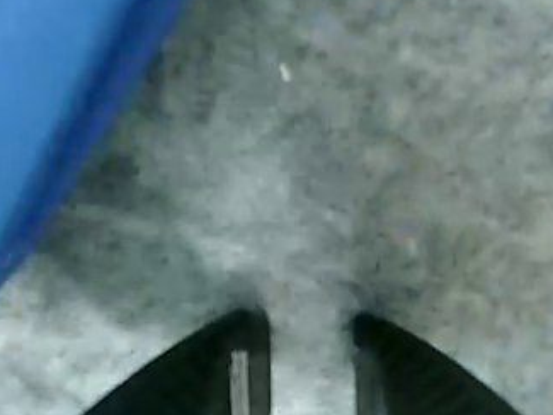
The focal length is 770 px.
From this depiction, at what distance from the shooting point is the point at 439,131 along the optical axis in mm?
125

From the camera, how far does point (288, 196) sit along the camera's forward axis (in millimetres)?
132

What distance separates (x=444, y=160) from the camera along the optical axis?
5.02 inches

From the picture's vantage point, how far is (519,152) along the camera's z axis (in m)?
0.126

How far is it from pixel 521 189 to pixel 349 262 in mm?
32

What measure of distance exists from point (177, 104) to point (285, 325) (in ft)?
0.152

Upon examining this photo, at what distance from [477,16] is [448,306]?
0.053 m

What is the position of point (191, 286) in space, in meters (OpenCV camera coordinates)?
(-0.015, 0.014, 0.141)

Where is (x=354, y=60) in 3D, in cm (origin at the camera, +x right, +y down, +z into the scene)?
(1.2, -2.3, 12.0)

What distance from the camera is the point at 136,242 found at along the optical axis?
0.138 metres

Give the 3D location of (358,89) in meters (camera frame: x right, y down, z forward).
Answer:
(0.013, -0.019, 0.123)

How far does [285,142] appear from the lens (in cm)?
12.8

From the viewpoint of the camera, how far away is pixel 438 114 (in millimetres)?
124

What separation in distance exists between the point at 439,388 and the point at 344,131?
43 millimetres

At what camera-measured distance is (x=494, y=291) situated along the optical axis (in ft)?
0.452

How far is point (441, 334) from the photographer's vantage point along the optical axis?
0.143 metres

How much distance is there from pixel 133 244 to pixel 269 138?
0.032 m
